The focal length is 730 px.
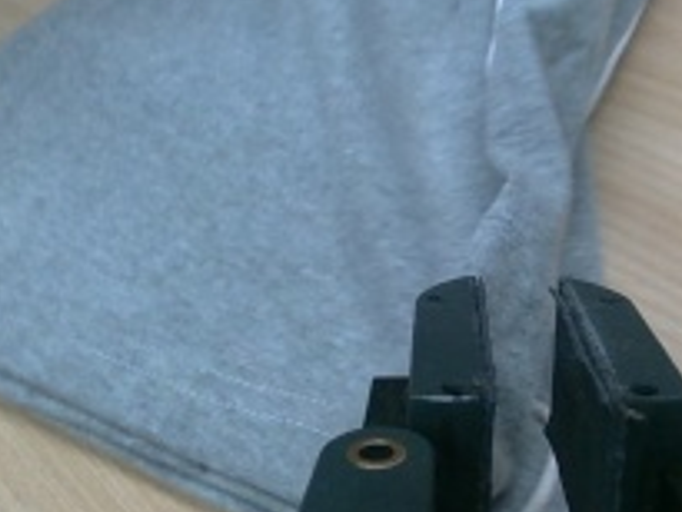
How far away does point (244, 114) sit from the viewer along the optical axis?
229mm

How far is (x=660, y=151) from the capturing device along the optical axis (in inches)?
7.31

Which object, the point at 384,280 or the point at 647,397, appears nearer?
the point at 647,397

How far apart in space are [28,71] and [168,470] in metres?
0.168

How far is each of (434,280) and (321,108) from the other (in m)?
0.074

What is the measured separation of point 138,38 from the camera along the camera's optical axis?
0.878ft

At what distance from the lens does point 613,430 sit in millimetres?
70

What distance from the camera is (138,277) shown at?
199 mm

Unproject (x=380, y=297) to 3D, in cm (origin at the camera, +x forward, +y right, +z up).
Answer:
(17.5, 1.0, -1.0)

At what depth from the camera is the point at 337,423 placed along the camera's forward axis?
0.515ft

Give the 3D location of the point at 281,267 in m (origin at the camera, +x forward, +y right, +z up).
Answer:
(0.189, -0.014, -0.003)

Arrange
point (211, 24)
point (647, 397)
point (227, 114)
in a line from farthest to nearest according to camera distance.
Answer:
point (211, 24) > point (227, 114) > point (647, 397)

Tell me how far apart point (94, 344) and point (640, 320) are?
14.1 centimetres

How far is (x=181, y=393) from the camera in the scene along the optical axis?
17.3 centimetres

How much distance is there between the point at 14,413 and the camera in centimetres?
18.5

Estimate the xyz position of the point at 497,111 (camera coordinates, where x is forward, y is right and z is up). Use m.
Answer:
(0.186, 0.041, 0.038)

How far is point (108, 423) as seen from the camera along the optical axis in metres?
0.173

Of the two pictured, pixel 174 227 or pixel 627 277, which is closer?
pixel 627 277

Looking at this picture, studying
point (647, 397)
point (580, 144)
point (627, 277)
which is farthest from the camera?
point (580, 144)

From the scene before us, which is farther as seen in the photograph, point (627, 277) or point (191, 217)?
point (191, 217)

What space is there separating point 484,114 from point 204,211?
0.081 meters

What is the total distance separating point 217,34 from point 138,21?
3.6 cm
